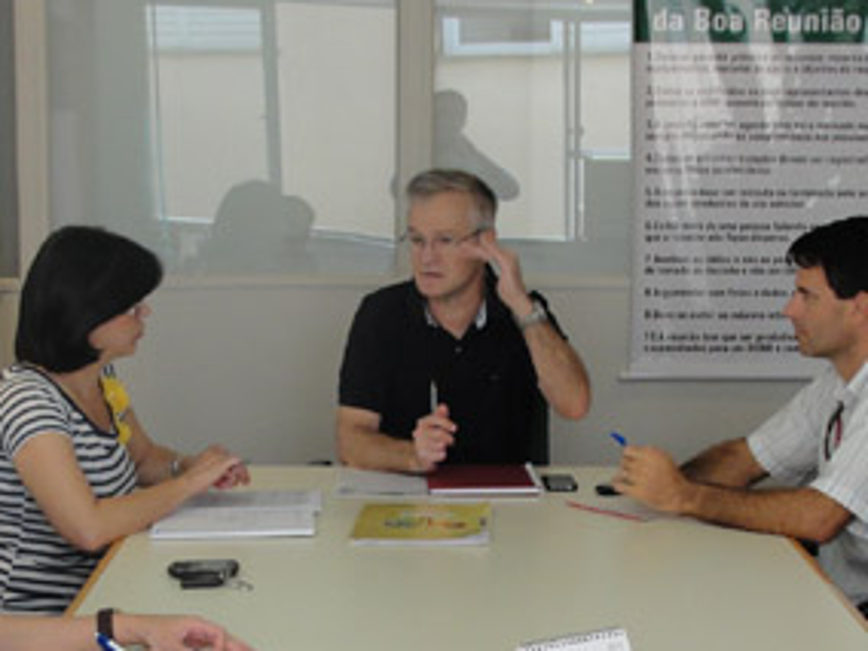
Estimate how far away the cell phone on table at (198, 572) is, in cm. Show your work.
Edges: (167, 573), (240, 571)
Real span ≈ 12.3 cm
Span in pixels = √((240 - 167)² + (573 - 571)²) = 73 px
Focal length ≈ 1840 px
Depth = focal length × real span / span in pixels = 1840 × 12.3 / 73 = 310.0 cm
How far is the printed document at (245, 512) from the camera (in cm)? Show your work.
Edges: (151, 528), (316, 524)
Real span ≈ 32.1 cm
Span in pixels = √((316 - 151)² + (528 - 524)²) = 165 px
Depth = focal length × real span / span in pixels = 1840 × 32.1 / 165 = 358.0 cm
